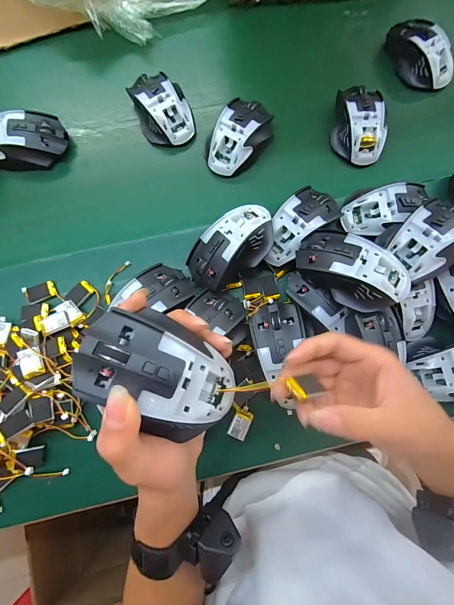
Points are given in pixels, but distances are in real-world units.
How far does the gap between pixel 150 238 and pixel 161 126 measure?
158 mm

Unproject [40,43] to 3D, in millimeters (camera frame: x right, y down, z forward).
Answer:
(-298, -414, 472)

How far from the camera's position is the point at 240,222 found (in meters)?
0.335

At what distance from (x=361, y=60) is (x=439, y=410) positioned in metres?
0.539

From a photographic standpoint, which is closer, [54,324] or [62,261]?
[54,324]

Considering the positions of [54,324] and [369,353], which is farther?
[54,324]

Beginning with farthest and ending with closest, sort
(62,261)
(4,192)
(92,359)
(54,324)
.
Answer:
(4,192) → (62,261) → (54,324) → (92,359)

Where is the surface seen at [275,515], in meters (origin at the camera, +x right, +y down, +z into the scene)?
(0.052, 0.230, 0.320)

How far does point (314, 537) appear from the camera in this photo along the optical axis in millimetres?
283

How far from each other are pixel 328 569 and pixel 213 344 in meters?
0.219

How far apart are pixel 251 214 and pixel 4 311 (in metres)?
0.329

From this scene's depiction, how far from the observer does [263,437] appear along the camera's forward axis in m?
0.341

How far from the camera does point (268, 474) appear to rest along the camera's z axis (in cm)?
38.1

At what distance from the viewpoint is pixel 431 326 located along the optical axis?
0.345 m

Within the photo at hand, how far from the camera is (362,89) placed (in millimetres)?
398

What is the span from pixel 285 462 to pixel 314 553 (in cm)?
11.7

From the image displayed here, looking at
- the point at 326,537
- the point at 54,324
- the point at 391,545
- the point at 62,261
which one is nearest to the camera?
the point at 391,545

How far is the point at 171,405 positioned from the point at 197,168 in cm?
35.9

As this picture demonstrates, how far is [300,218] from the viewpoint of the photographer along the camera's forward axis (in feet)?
1.124

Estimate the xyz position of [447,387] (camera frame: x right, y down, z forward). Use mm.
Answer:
(241, 93, 317)

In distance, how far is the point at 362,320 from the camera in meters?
0.304

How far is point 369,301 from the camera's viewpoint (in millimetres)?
294

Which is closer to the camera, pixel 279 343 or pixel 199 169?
pixel 279 343
